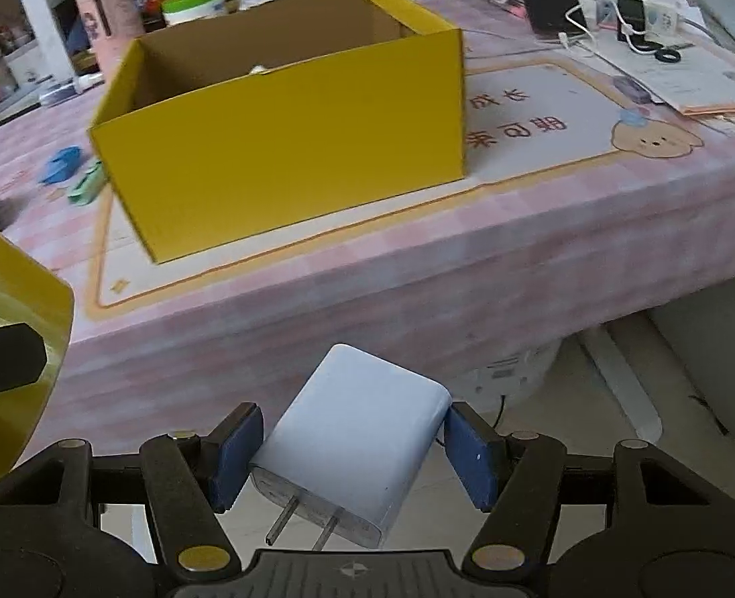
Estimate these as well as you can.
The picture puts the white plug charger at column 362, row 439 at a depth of 12 cm.
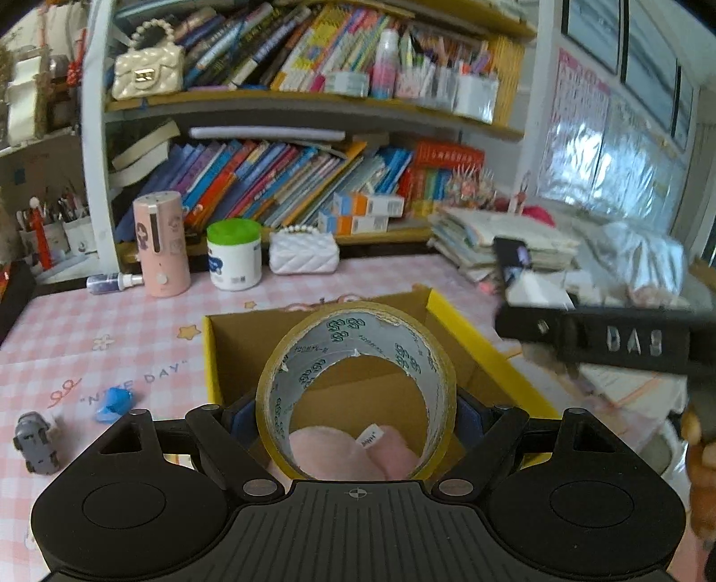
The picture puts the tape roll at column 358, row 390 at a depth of 36 cm.
